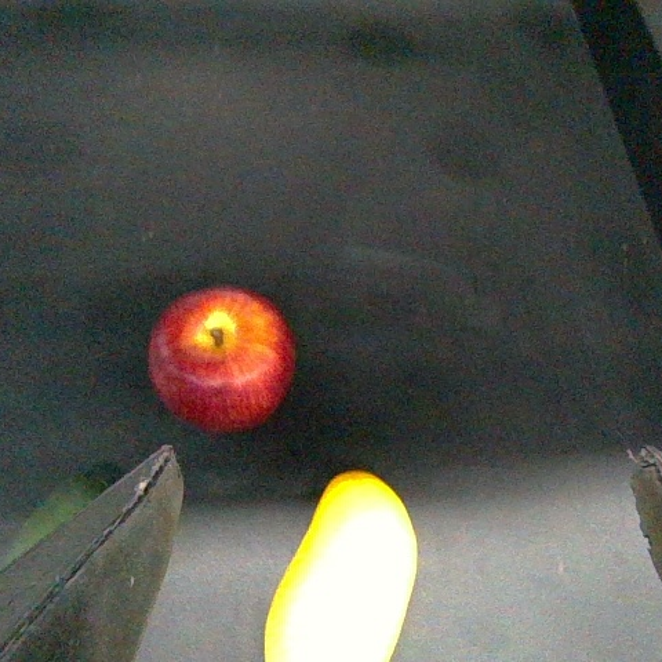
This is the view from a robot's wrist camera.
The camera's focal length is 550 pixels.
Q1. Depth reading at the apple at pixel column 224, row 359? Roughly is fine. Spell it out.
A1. two hundred seventy-seven millimetres

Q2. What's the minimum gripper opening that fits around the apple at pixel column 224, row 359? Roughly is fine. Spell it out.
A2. seventy-six millimetres

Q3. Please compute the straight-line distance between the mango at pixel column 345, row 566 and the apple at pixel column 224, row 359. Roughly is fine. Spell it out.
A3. one hundred sixteen millimetres

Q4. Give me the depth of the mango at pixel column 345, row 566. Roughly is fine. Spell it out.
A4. two hundred fifty-five millimetres

